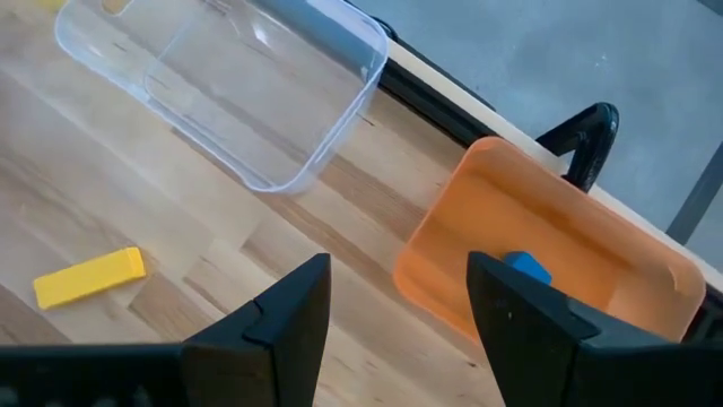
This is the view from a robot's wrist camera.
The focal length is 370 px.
At what distance from the camera does the point at <145, 70> appear, in inches? Just the number. 12.8
At what distance from the camera does the point at <634, 259> appear, in inches? Just the number. 11.4
At what distance from the camera does the point at <89, 304> appear, in inches? Just the number. 11.7
At what distance from the camera does the point at <530, 113> appear, in inches? Just the number. 48.8
At what distance from the camera does the point at <629, 199> appear, in inches? Just the number. 47.6
At what distance from the camera does the point at <127, 326> appear, in inches? Just the number. 11.6
What's the z-distance of the point at <427, 178> from the camera, in inches? Just the number. 12.6
